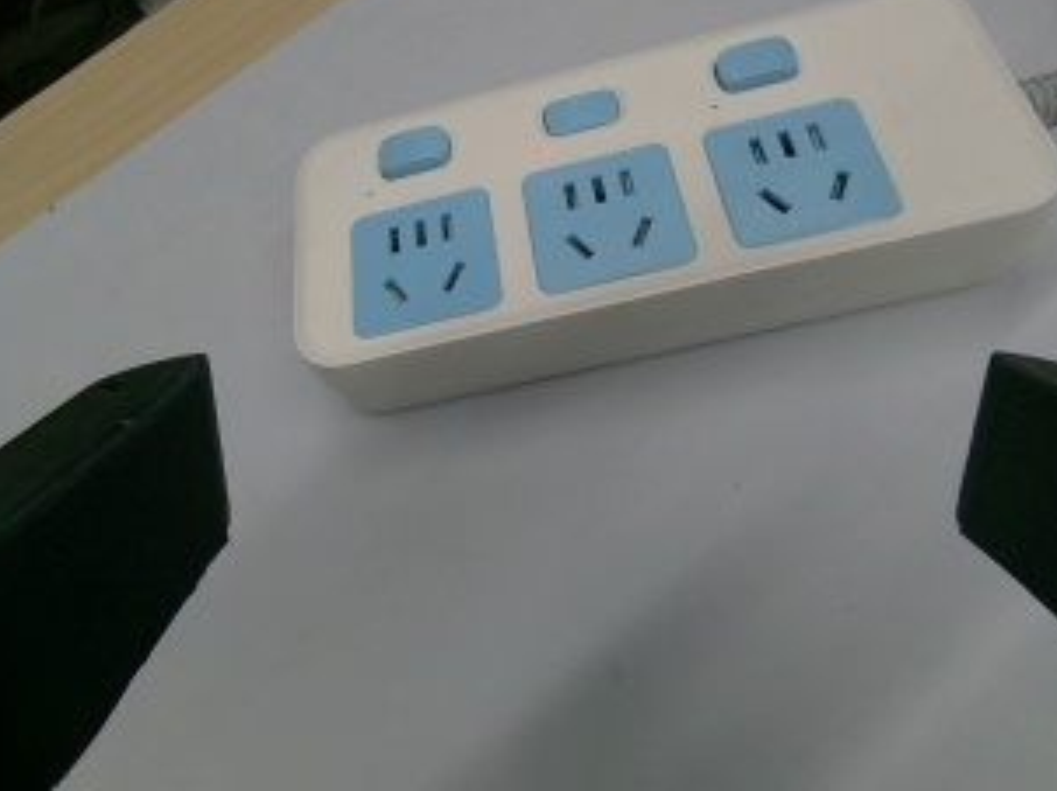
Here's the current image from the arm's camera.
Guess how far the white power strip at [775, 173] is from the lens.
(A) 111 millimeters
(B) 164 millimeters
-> (B) 164 millimeters
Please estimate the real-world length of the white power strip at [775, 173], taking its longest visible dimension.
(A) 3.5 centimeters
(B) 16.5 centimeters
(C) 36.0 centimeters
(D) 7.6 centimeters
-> (B) 16.5 centimeters
